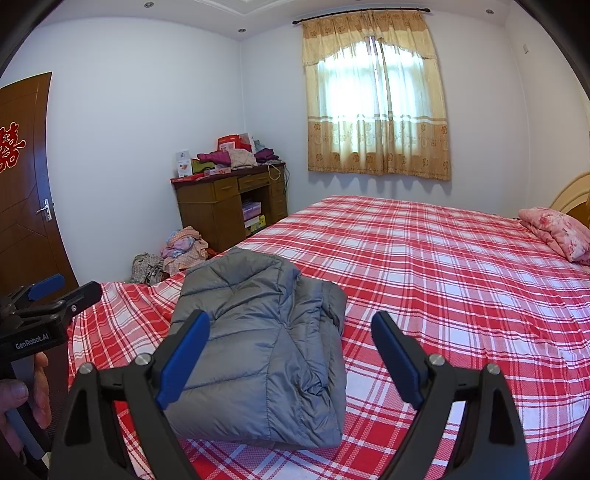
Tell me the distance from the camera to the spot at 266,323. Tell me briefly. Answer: The camera is 36.0 cm from the spot at 266,323.
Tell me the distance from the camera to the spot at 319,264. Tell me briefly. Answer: The camera is 64.0 cm from the spot at 319,264.
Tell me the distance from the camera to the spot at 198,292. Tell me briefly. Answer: The camera is 43.0 cm from the spot at 198,292.
